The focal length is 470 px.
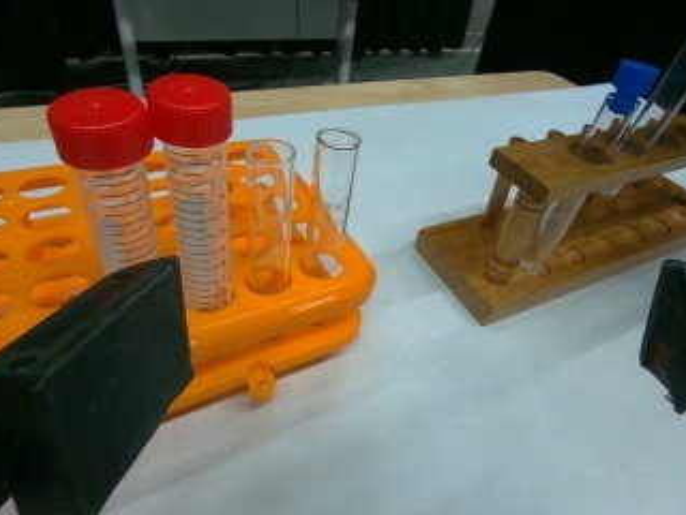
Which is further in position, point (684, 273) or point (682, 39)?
point (682, 39)

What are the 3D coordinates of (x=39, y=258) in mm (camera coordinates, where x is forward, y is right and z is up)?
(180, -113, 0)

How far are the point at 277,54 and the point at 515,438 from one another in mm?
2237

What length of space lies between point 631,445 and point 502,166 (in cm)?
13.4

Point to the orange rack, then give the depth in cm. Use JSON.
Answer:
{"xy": [13, 267], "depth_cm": 17.2}

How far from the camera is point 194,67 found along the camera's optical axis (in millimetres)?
1971

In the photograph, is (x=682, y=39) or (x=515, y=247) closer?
(x=515, y=247)

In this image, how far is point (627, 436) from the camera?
0.20 metres

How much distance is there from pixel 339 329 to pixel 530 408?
0.09m

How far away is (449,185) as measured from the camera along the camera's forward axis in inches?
13.35

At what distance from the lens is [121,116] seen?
0.11m

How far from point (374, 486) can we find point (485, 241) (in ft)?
0.50

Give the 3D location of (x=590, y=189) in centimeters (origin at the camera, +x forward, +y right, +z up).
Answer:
(19.8, 10.9, 3.0)

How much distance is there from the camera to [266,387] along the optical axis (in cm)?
18.2

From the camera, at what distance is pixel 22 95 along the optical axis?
1.63m

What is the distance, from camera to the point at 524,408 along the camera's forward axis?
0.668ft

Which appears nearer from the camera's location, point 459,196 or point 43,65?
point 459,196

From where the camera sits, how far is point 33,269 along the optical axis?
0.17m
